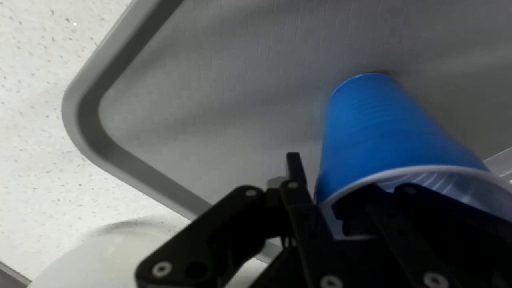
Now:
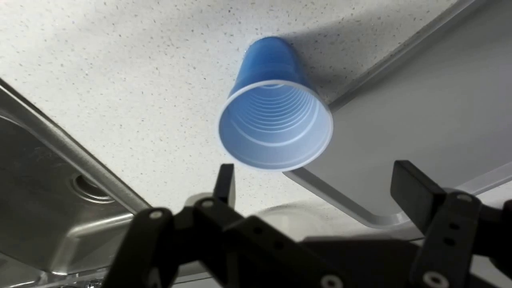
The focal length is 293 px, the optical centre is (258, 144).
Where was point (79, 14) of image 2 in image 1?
out of view
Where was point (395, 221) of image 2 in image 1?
hidden
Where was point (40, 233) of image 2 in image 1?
out of view
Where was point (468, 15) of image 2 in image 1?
out of view
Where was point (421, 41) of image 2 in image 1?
out of view
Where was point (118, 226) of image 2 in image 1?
out of view
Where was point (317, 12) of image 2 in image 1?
out of view
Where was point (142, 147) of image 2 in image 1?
out of view
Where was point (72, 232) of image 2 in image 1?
out of view
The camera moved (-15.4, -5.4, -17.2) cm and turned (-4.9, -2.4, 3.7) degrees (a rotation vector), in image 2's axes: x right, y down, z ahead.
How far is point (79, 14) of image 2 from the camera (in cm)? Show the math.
In image 1: out of view, so can't triangulate
Depth by eye ≈ 28.1 cm
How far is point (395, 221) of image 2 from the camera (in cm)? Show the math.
In image 1: hidden, so can't triangulate
Depth by eye ≈ 51.6 cm
